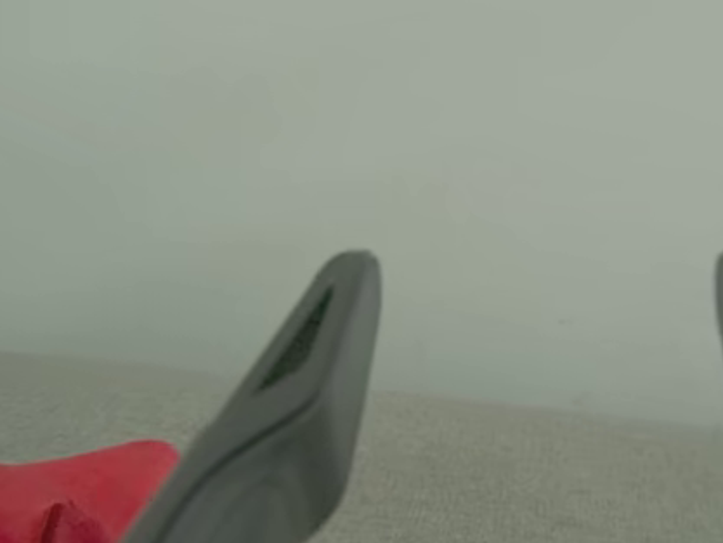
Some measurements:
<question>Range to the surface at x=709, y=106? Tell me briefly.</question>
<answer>It's 53.6cm away.</answer>
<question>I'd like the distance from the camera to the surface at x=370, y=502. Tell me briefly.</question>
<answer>It's roughly 37.9cm from the lens.</answer>
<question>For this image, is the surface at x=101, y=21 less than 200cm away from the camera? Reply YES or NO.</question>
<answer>YES</answer>
